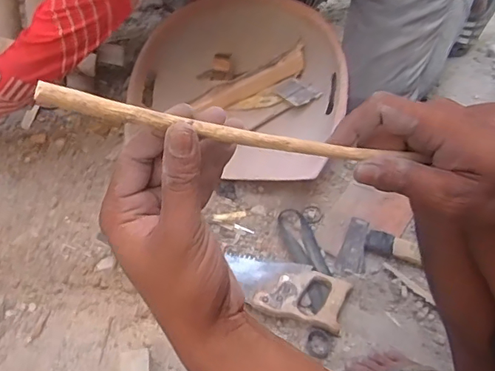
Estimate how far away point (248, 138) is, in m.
0.265
